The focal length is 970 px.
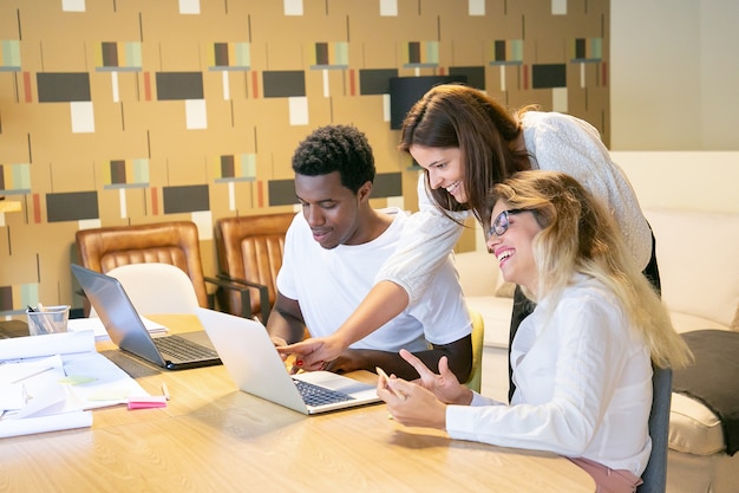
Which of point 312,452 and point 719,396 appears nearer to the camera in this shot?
point 312,452

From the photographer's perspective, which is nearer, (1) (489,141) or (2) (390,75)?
(1) (489,141)

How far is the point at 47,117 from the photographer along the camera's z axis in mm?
4723

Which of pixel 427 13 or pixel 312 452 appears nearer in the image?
pixel 312 452

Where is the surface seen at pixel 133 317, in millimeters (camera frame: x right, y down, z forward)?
(-575, 173, 2359)

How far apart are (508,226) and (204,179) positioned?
138 inches

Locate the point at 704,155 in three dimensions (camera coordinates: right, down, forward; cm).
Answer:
(158, -43, 457)

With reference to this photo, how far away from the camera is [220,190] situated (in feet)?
16.9

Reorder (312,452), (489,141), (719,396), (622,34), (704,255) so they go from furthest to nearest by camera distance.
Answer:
(622,34), (704,255), (719,396), (489,141), (312,452)

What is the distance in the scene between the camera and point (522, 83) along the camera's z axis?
586 centimetres

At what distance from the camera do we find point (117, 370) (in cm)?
231

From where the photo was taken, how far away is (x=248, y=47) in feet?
16.8

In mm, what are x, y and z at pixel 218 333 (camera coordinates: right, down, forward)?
(-321, 186, 2061)

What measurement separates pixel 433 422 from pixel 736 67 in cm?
444

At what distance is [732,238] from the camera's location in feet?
13.5

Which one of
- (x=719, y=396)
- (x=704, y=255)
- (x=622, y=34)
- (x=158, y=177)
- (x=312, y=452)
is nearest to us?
(x=312, y=452)

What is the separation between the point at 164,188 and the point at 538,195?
3.50 m

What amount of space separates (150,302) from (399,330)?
4.43ft

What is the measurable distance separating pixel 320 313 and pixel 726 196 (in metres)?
2.52

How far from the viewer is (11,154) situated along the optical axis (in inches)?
183

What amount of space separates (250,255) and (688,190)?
2221mm

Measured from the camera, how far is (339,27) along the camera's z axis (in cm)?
533

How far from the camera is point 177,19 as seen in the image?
4945 millimetres
